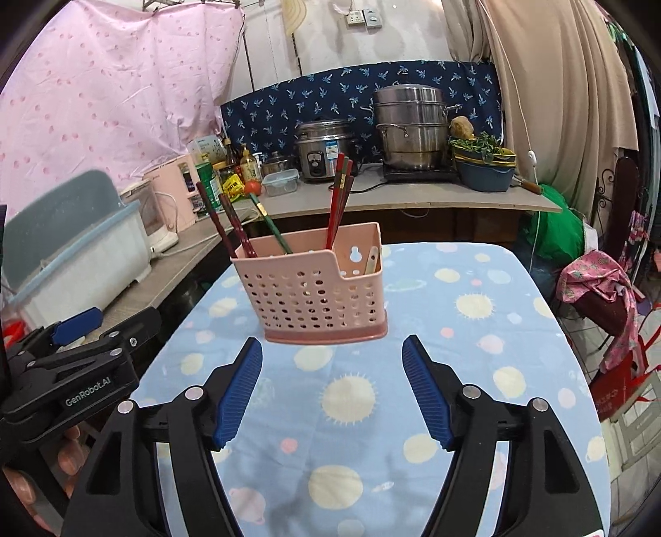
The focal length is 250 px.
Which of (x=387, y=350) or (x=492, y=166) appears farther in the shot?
(x=492, y=166)

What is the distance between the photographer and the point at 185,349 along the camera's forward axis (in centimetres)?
38.3

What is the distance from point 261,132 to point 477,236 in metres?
1.160

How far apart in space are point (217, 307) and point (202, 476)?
0.474 metres

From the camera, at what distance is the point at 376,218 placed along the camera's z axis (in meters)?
0.819

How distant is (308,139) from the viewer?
3.002 ft

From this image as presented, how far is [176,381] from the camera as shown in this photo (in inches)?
12.77

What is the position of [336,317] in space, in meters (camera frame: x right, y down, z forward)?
(0.005, 0.052, 0.331)

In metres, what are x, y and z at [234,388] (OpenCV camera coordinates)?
(-0.035, 0.040, 0.081)

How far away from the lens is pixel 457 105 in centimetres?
82.1

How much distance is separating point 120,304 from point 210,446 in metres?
0.563

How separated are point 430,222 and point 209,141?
3.744 feet

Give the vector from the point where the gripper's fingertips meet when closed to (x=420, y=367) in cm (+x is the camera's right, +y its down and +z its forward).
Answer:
(3.4, -0.1, -3.7)

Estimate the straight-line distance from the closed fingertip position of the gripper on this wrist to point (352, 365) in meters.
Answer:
0.202

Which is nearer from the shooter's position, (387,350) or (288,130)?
(387,350)

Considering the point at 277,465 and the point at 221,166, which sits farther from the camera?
the point at 221,166

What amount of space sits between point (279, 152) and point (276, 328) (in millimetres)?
1064

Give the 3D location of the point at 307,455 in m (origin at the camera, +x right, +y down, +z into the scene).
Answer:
(-0.026, 0.188, 0.222)

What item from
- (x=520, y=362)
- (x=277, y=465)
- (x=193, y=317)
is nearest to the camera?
(x=277, y=465)

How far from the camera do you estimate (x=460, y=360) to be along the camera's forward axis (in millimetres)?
283

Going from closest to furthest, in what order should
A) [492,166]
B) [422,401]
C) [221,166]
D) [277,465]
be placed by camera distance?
1. [422,401]
2. [277,465]
3. [492,166]
4. [221,166]

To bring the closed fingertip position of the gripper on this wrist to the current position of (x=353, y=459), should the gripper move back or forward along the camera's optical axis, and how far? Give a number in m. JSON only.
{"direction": "forward", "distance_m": 0.082}

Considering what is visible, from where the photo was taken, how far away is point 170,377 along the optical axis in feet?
1.086

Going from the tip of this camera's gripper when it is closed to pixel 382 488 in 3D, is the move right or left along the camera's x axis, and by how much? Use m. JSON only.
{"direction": "right", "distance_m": 0.047}

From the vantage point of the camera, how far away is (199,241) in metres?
0.628

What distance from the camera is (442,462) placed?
186 mm

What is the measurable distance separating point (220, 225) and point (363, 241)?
18.2 cm
